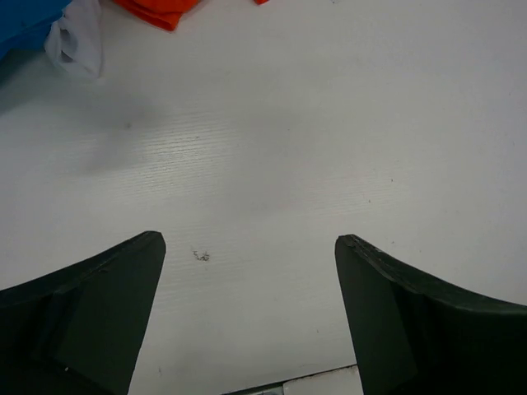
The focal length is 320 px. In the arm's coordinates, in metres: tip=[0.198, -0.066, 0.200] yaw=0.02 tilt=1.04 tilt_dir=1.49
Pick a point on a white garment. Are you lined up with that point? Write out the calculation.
White garment: pixel (72, 45)
Where the gripper would land if lowered straight down: (224, 245)
Error right in the picture ≈ -0.157 m
Error up in the picture ≈ 0.194 m
Picture right, in the arm's axes = (cos(yaw), sin(yaw)) = (cos(0.02), sin(0.02)) = (1.000, 0.020)
Picture up, in the arm's axes = (-sin(yaw), cos(yaw)) = (-0.020, 1.000)
Move = error right × picture right + error up × picture up = -0.157 × (1.000, 0.020) + 0.194 × (-0.020, 1.000) = (-0.161, 0.191) m
Goal = tip + move = (0.198, -0.066) + (-0.161, 0.191) = (0.037, 0.125) m
Distance to move = √((-0.161)² + 0.191²) = 0.250 m
Lined up (within 0.02 m)? 0.250 ≥ 0.02, so no
